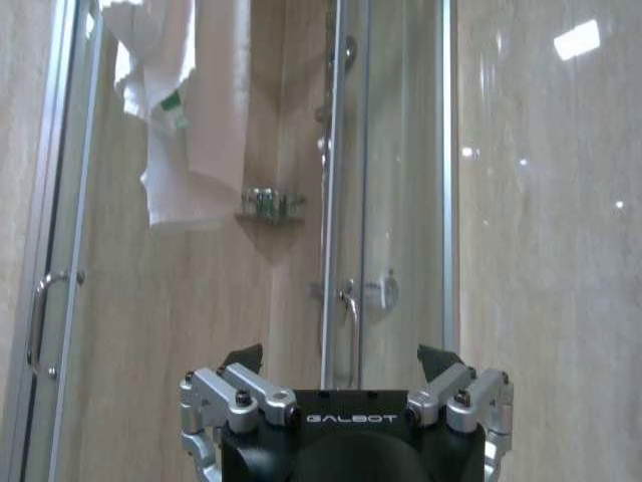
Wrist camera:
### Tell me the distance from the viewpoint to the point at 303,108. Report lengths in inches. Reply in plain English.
The estimated depth of the point at 303,108 from the camera is 58.5 in.

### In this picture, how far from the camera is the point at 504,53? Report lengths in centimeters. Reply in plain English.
Seen from the camera, the point at 504,53 lies at a depth of 86.6 cm.

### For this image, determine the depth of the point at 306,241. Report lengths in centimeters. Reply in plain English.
In camera coordinates, the point at 306,241 has a depth of 137.1 cm.

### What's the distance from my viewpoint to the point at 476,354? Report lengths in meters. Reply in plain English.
The estimated depth of the point at 476,354 from the camera is 0.852 m.

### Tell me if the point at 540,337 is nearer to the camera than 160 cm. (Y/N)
Y

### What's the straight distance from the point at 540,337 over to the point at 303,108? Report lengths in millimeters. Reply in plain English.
From the point at 540,337 to the point at 303,108 it is 1129 mm.

